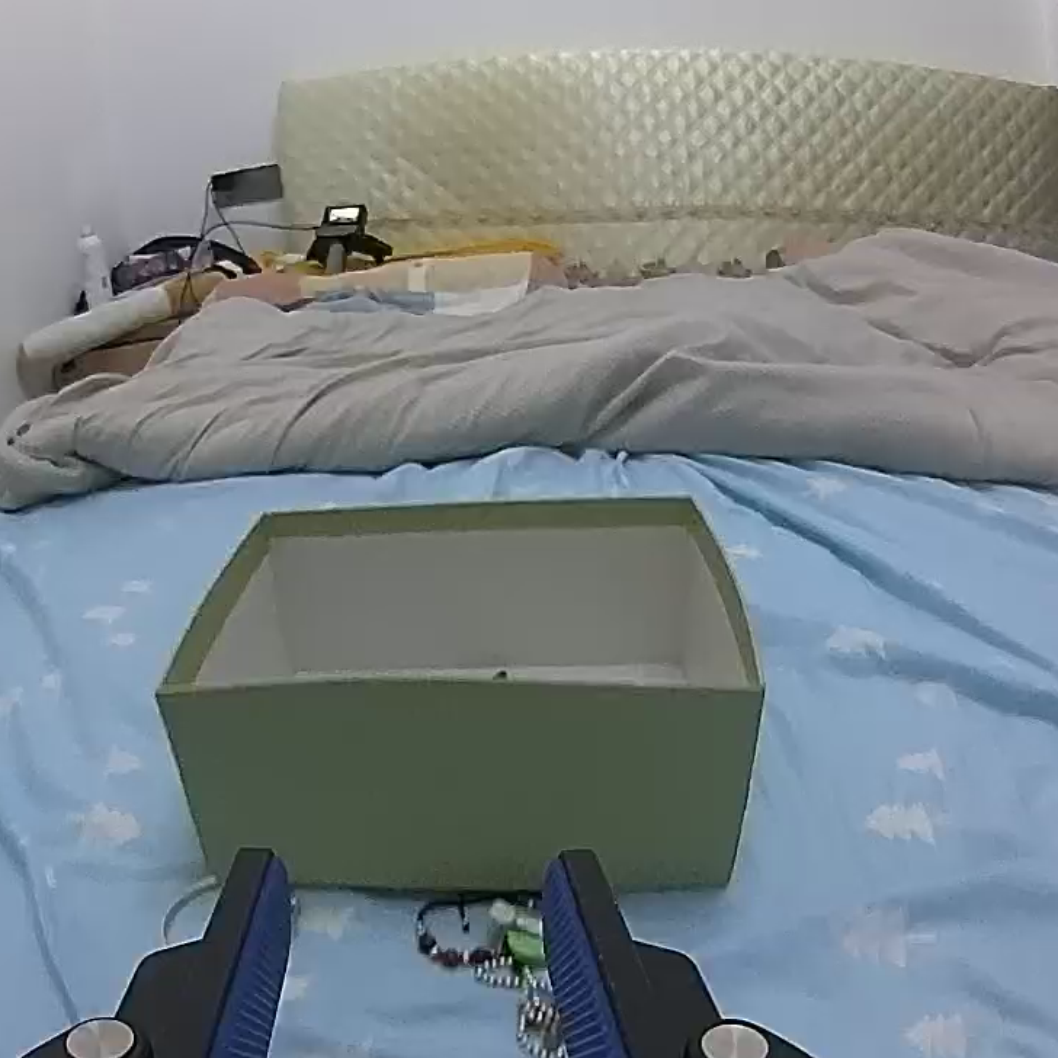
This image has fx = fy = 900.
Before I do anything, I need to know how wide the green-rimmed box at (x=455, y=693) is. Looks like 230 millimeters.
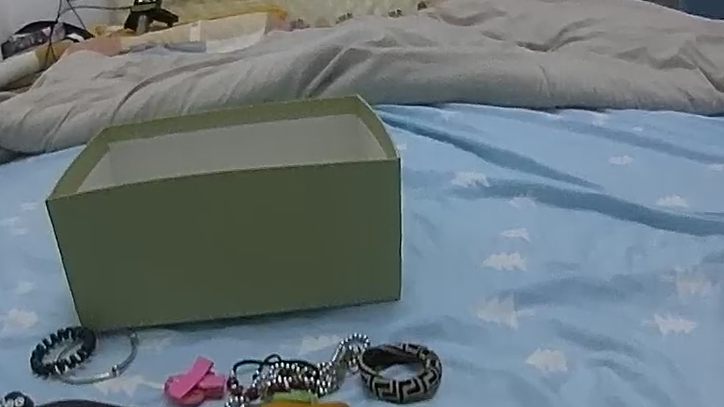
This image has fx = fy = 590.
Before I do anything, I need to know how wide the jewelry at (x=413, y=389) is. Looks like 48 millimeters.
